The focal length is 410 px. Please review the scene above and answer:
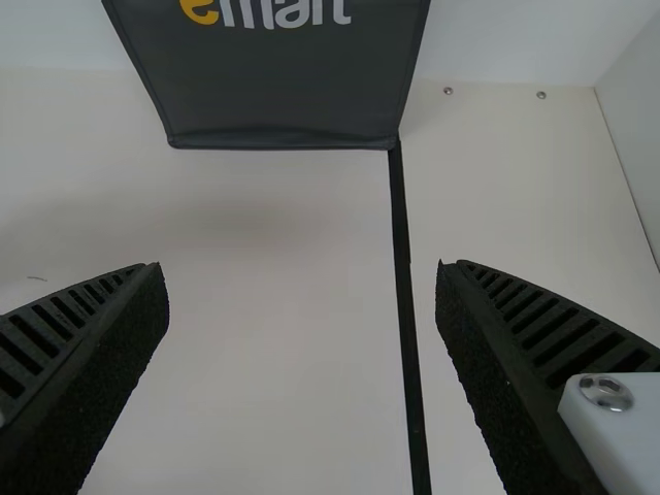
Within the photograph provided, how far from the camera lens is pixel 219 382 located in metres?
0.41

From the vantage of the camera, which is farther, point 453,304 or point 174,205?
point 174,205

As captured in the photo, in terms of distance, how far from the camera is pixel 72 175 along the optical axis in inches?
19.74

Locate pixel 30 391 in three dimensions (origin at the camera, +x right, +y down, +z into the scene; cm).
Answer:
(-5.0, 2.4, 6.7)

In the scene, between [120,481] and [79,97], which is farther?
[79,97]

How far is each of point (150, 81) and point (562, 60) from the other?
54.6 centimetres

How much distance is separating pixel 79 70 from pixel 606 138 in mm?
758

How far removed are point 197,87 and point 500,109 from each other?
0.41 meters

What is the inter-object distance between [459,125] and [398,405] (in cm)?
38.2

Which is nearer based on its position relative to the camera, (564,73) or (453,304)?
(453,304)

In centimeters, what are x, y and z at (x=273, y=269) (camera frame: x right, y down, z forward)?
(-6.4, 2.5, 46.0)

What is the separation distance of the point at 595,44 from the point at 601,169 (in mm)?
169

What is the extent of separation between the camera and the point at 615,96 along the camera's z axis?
1.844 feet

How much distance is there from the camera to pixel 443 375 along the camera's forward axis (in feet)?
1.37

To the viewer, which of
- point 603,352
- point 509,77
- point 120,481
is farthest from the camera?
point 509,77

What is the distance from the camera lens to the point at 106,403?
0.08 metres

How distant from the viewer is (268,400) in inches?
15.77

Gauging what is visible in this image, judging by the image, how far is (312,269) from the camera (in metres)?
0.46

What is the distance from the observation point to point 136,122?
54.1 centimetres

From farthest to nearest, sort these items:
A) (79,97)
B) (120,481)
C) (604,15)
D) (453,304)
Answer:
(79,97)
(604,15)
(120,481)
(453,304)

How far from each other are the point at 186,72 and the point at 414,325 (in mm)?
359

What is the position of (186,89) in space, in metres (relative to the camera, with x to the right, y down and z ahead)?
(-0.158, -0.172, 0.439)

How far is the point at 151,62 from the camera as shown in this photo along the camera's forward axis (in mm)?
409
